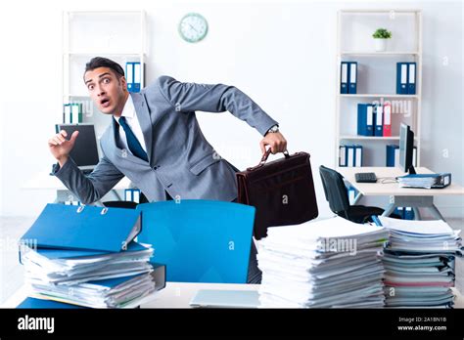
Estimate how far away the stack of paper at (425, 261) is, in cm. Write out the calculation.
Edge pixels: (421, 220), (420, 307)
Physical span ≈ 20.3 cm
Span in the image = √((421 − 420)² + (307 − 220)²) = 87 px
Focal length ≈ 740 px
Distance from the camera = focal length × physical span ÷ span in the image = 740 × 20.3 ÷ 87 = 172.7 cm
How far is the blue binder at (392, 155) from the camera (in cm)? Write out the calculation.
Edge pixels: (392, 144), (392, 167)
Physical span ≈ 21.9 cm
Span in the image = 167 − 144 = 23 px
Distance from the camera = focal length × physical span ÷ span in the image = 740 × 21.9 ÷ 23 = 704.6 cm
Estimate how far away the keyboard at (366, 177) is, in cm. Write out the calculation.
Edge pixels: (354, 177), (376, 177)
Physical span ≈ 15.3 cm
Span in the image = 376 − 354 = 22 px
Distance from the camera = focal length × physical span ÷ span in the image = 740 × 15.3 ÷ 22 = 514.6 cm
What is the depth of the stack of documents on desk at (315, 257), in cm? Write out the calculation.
Edge pixels: (258, 262), (382, 263)
Physical span ≈ 26.7 cm
Span in the image = √((382 − 258)² + (263 − 262)²) = 124 px
Distance from the camera = focal length × physical span ÷ span in the image = 740 × 26.7 ÷ 124 = 159.3 cm
